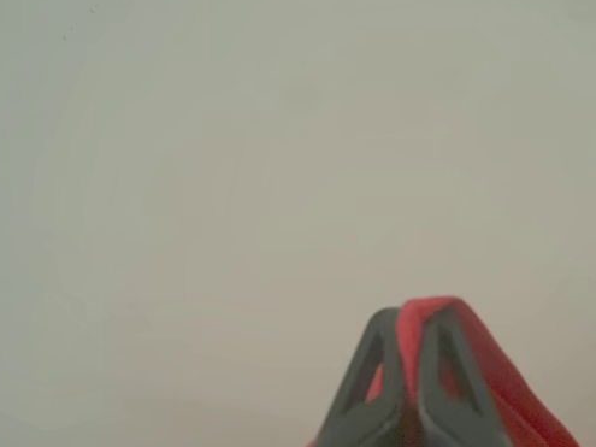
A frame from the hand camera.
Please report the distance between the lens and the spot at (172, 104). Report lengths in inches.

About 15.3 inches

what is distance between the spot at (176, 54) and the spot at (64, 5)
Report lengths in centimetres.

About 7.6 centimetres

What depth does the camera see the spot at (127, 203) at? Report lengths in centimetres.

About 41.8 centimetres

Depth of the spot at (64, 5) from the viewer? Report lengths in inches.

About 15.9 inches

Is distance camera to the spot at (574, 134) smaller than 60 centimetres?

Yes

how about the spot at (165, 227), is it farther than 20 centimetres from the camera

Yes

